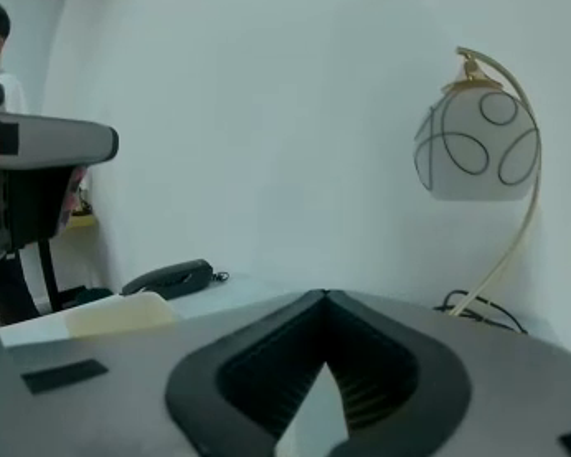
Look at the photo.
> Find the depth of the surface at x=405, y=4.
approximately 12.8in
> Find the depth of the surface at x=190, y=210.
approximately 31.0in
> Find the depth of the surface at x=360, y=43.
approximately 15.7in
